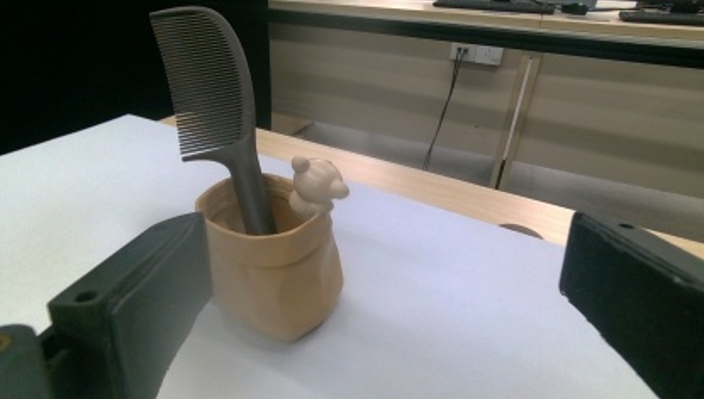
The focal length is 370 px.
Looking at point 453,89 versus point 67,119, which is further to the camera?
point 453,89

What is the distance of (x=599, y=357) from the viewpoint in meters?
0.219

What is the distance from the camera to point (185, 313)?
77 mm

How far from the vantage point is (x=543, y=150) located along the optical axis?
1342 mm

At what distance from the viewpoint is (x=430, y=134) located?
1.508 metres

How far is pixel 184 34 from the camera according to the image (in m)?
0.234

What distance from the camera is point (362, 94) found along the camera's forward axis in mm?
1570

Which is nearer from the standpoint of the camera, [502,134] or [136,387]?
[136,387]

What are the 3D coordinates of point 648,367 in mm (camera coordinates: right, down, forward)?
(56, 32, 69)

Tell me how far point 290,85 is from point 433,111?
2.276 feet

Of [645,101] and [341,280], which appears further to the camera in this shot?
[645,101]

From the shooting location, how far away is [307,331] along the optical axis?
0.228 m

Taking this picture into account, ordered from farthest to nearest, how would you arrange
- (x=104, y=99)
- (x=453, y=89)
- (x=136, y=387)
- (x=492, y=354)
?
1. (x=453, y=89)
2. (x=104, y=99)
3. (x=492, y=354)
4. (x=136, y=387)

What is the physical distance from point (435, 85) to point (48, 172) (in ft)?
4.142

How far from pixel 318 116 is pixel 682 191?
140.3cm

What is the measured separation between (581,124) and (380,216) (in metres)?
1.206

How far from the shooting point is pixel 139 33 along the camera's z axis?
919 millimetres

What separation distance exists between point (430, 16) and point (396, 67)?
0.936 feet

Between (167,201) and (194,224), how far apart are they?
0.304 metres

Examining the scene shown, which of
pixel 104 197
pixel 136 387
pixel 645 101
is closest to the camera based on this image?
pixel 136 387

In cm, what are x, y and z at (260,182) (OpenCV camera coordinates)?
(-5.7, -1.1, 22.9)

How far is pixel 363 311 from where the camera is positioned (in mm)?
244

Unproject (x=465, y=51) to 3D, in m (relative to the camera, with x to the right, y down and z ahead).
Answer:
(0.397, -0.515, 1.281)
